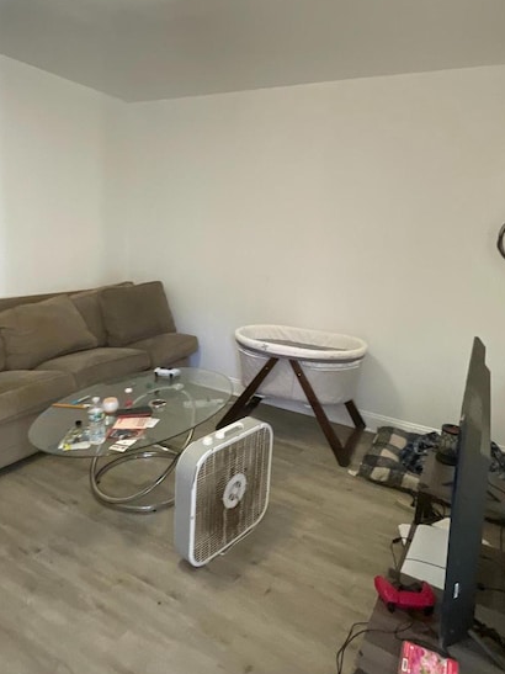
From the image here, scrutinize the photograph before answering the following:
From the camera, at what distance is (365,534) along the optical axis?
7.28 ft

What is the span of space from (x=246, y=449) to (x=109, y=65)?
2.77m

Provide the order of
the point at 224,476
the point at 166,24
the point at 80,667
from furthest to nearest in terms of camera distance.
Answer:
1. the point at 166,24
2. the point at 224,476
3. the point at 80,667

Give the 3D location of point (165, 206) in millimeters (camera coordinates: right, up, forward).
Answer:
(-764, 1159, 3909)

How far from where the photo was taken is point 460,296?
2.89 meters

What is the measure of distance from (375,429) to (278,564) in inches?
61.3

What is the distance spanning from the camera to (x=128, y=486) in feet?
8.15

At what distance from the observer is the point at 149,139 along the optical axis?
12.7 feet

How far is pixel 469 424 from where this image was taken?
0.95 m

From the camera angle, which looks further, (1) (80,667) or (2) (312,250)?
(2) (312,250)

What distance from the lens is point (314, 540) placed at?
2156mm

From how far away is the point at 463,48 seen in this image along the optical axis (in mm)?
2345

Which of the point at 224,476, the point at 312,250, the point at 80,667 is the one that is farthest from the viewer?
the point at 312,250

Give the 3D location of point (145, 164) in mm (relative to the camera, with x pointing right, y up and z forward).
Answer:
(-946, 1540, 3923)

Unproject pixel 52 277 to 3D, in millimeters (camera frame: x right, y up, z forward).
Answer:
(-1635, 495, 3676)

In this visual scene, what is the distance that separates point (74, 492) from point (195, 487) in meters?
1.00

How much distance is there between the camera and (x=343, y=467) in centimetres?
280

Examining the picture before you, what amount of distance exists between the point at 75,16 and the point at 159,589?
275 centimetres

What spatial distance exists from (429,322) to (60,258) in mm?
2918

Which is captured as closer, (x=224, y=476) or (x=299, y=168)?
(x=224, y=476)

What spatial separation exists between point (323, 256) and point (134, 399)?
169 centimetres

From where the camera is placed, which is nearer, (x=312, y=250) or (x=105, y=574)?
(x=105, y=574)

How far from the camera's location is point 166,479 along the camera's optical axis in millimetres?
2565
